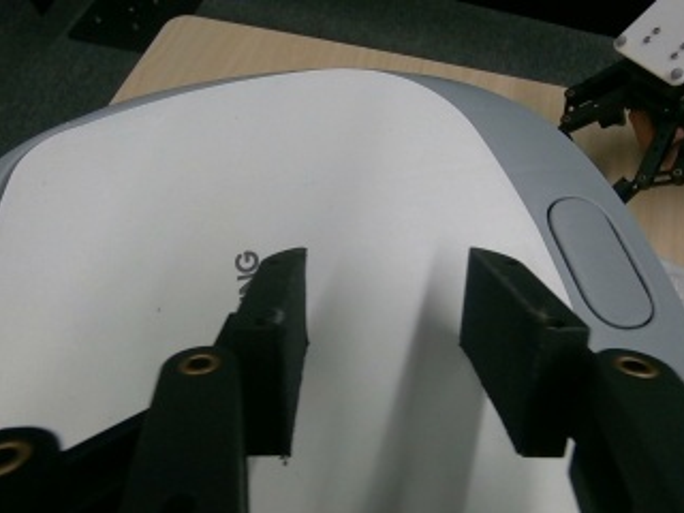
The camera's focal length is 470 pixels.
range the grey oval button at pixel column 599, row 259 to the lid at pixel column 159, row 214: 12.8 centimeters
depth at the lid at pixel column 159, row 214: 13.7 centimeters
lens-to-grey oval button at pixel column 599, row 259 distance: 13.0 centimeters
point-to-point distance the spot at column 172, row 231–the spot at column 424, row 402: 8.4 centimeters
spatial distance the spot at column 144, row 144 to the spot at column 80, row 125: 2.4 centimeters
